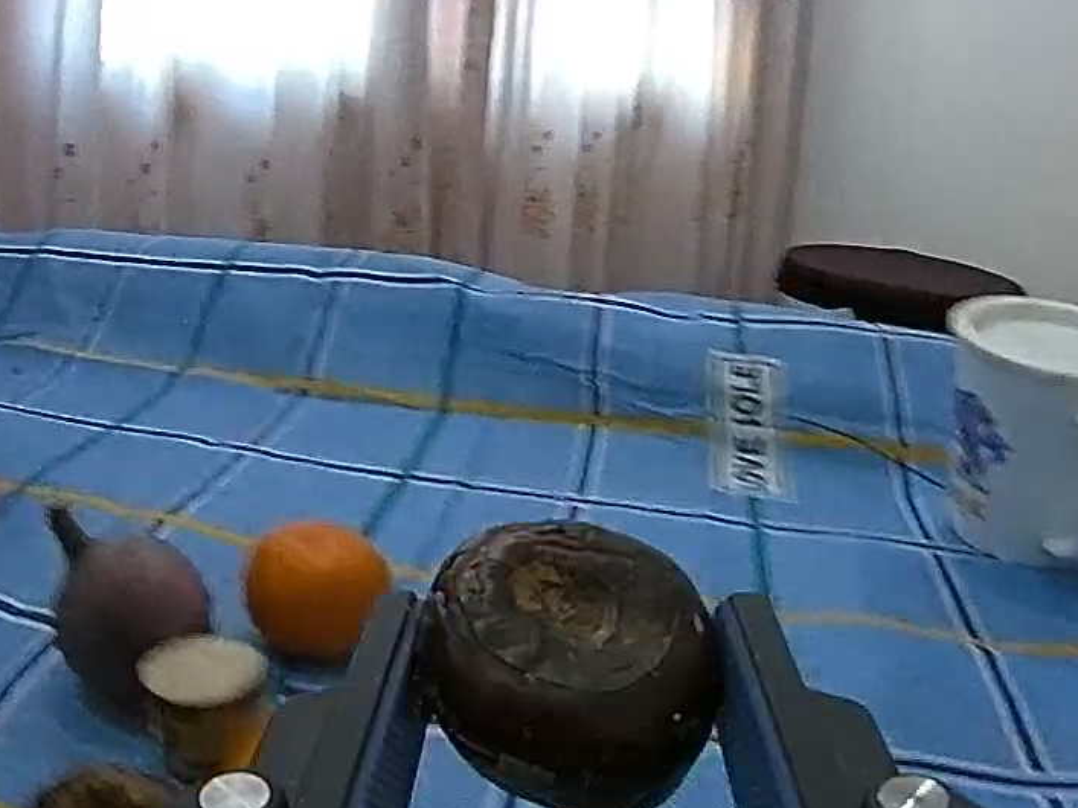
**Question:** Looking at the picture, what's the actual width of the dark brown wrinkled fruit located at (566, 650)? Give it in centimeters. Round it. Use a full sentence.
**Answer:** The width across the dark brown wrinkled fruit located at (566, 650) works out to 4 centimeters.

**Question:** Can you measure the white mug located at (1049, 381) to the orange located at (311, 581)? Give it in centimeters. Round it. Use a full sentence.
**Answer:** The distance of the white mug located at (1049, 381) from the orange located at (311, 581) is about 28 centimeters.

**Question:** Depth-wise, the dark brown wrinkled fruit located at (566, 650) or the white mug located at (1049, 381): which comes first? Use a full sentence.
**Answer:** Of the dark brown wrinkled fruit located at (566, 650) and the white mug located at (1049, 381), nearest the camera position is the dark brown wrinkled fruit.

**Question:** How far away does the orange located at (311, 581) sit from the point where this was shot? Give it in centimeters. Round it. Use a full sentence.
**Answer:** From the lens, the orange located at (311, 581) is about 27 centimeters away.

